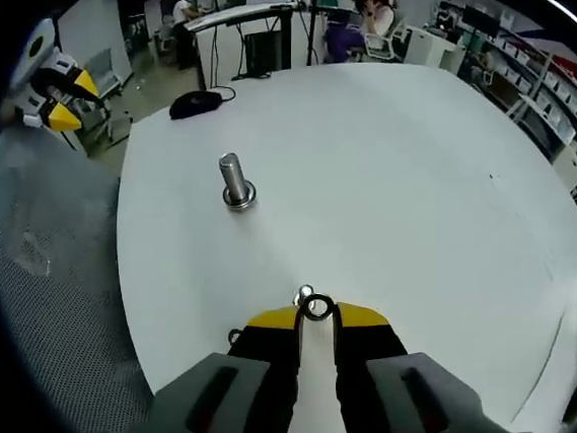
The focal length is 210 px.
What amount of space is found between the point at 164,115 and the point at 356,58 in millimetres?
2133

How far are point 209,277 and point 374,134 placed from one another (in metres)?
0.31

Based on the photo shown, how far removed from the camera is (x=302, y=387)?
0.14 meters

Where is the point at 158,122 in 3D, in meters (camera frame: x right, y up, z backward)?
(-0.280, 0.193, -0.359)

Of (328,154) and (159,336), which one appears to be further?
(328,154)

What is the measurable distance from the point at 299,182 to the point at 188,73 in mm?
3406

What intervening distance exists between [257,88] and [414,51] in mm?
3305

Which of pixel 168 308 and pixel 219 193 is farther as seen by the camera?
pixel 219 193

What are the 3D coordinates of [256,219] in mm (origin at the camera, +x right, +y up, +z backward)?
(-35, -3, -230)

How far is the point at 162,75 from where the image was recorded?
2.48m

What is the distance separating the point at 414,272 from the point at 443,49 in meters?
3.79

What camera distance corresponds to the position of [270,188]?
251 mm

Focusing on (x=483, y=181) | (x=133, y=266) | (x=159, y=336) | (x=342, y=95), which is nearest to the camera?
(x=159, y=336)

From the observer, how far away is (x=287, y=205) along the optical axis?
23.8cm

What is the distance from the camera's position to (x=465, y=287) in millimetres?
171

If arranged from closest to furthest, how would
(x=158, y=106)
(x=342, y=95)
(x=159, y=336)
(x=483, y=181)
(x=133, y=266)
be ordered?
(x=159, y=336) → (x=133, y=266) → (x=483, y=181) → (x=342, y=95) → (x=158, y=106)

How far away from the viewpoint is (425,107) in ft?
1.20

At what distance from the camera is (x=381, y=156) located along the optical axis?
0.904ft

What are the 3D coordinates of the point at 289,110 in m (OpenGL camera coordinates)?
(-0.001, 0.185, -0.342)

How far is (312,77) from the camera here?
1.383 ft

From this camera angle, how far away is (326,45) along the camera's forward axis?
1.69 metres

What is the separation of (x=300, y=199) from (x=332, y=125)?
15.5cm
